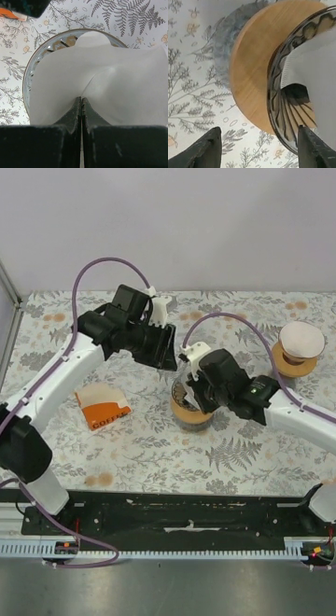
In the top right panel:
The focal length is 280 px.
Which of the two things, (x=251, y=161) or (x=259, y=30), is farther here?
(x=251, y=161)

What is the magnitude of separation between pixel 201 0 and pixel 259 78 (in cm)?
12.6

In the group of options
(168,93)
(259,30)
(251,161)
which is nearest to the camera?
(259,30)

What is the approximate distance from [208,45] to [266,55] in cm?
11.0

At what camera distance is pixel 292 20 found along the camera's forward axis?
224 millimetres

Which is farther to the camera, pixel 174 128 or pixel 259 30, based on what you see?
pixel 174 128

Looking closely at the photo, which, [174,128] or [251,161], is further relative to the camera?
[251,161]

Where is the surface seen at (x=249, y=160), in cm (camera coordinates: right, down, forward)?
(-0.4, 10.3, 36.8)

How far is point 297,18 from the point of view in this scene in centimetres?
22.5

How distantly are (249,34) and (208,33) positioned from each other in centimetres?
10.7

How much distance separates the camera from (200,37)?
0.308m

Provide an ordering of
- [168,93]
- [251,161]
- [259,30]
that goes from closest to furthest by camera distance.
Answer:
1. [259,30]
2. [168,93]
3. [251,161]

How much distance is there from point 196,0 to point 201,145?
0.219m

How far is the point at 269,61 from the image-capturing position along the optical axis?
0.224 metres

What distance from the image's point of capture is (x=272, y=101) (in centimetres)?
18.6

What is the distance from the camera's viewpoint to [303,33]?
17.1cm

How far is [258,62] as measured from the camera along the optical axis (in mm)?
222

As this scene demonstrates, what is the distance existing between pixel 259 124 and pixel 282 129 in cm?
4.7

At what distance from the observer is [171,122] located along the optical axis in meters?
0.318

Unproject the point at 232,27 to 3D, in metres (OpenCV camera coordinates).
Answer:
(-0.021, -0.064, 0.319)

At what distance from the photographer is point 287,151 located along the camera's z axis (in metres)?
0.389

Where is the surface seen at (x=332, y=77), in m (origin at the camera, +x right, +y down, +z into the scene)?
(0.049, -0.004, 0.167)

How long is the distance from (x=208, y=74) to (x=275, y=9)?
0.132m
